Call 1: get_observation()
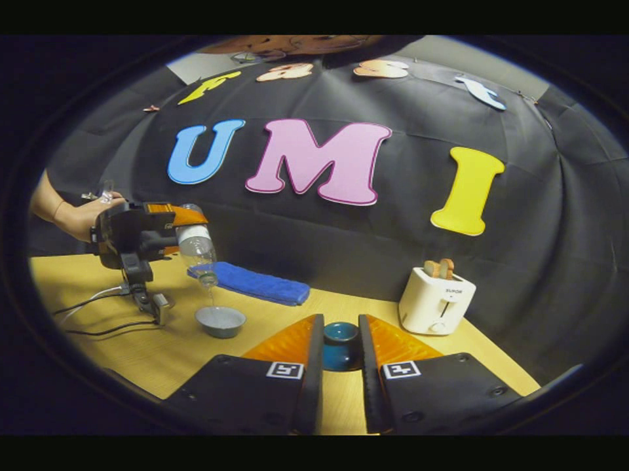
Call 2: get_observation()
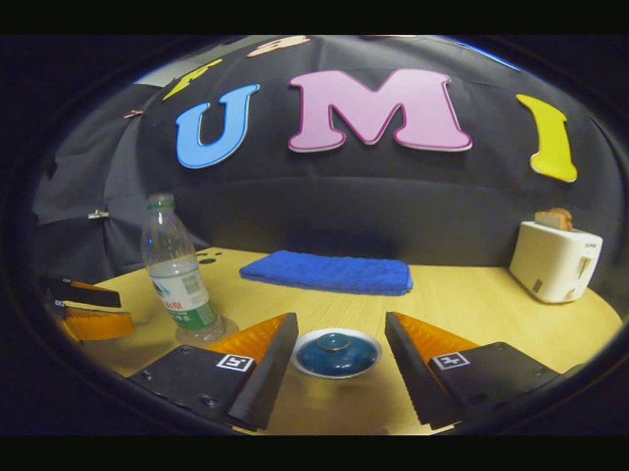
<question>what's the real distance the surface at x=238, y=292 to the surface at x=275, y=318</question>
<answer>25.9 cm</answer>
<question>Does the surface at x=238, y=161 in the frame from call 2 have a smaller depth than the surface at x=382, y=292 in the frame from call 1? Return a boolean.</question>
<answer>True</answer>
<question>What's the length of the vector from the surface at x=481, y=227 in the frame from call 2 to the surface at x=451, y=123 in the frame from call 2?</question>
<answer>27.3 cm</answer>
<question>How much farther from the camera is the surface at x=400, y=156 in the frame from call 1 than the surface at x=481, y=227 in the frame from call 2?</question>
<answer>12.6 cm</answer>
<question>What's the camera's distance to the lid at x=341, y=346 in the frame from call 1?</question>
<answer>10.5 cm</answer>
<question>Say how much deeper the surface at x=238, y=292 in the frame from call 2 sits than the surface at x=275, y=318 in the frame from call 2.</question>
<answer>22.1 cm</answer>
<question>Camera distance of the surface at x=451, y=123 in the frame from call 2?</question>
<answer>25.5 cm</answer>
